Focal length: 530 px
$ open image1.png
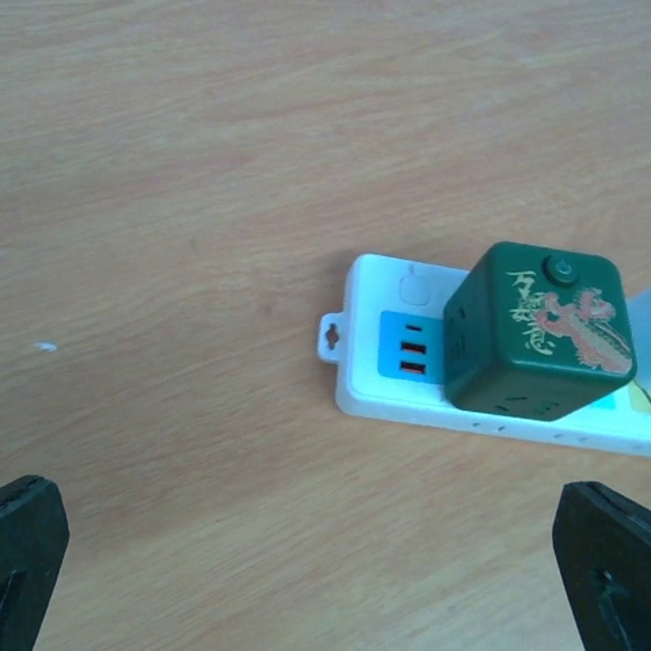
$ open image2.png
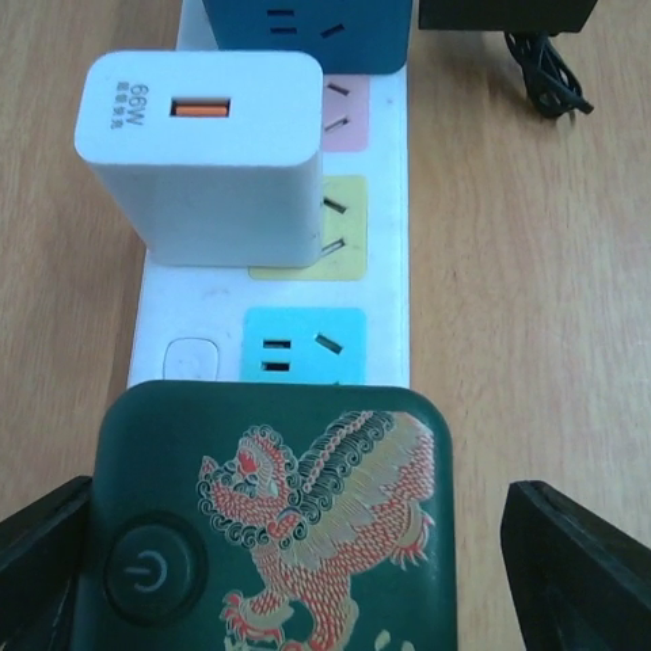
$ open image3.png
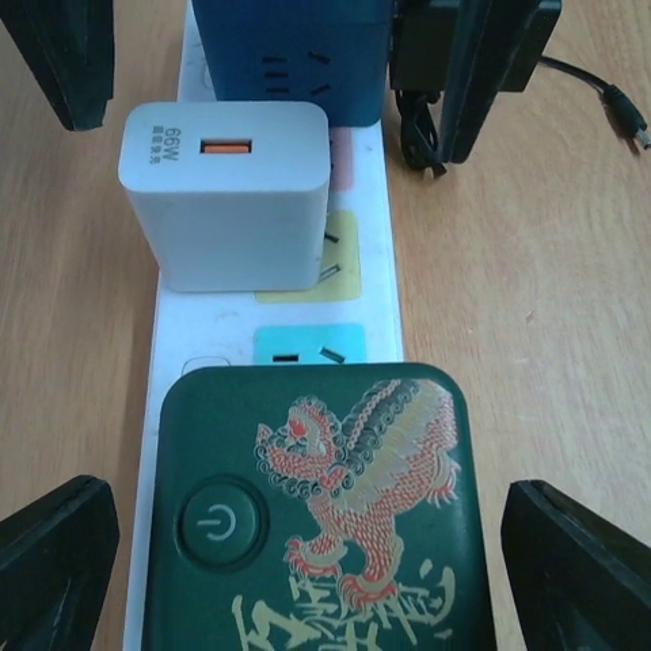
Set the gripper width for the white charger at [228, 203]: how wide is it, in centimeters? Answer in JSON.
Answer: {"answer_cm": 4.7}
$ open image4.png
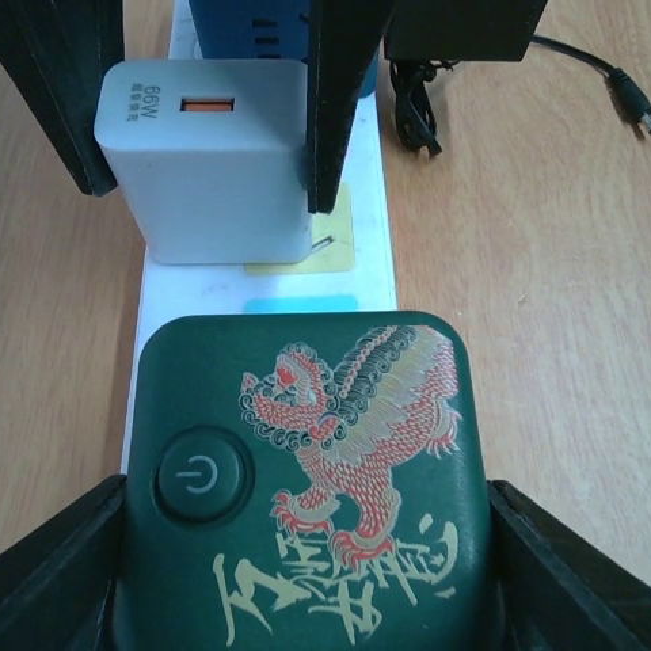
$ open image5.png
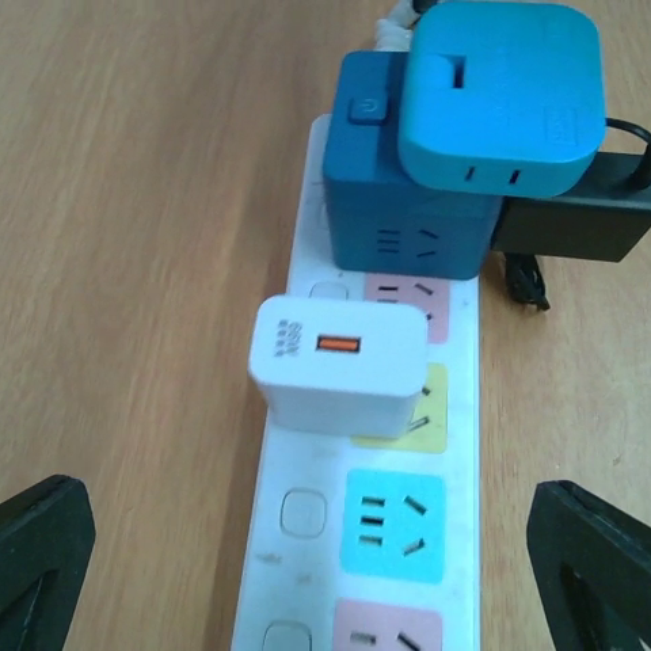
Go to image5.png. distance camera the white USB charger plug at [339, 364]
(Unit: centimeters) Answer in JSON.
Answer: {"answer_cm": 15.1}
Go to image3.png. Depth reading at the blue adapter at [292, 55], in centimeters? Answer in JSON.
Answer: {"answer_cm": 16.0}
